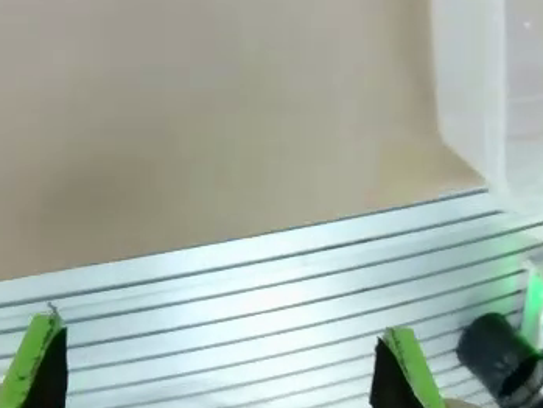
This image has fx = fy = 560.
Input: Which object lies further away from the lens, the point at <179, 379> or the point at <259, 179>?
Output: point at <179, 379>
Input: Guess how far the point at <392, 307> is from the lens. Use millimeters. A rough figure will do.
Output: 632
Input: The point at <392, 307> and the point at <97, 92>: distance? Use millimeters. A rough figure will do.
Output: 434
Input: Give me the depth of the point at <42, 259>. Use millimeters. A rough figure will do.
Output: 353
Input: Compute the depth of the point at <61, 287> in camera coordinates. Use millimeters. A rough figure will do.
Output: 514
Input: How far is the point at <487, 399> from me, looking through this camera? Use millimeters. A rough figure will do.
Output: 735
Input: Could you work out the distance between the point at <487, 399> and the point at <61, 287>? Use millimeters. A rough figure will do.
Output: 593
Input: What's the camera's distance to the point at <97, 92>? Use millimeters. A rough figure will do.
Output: 327
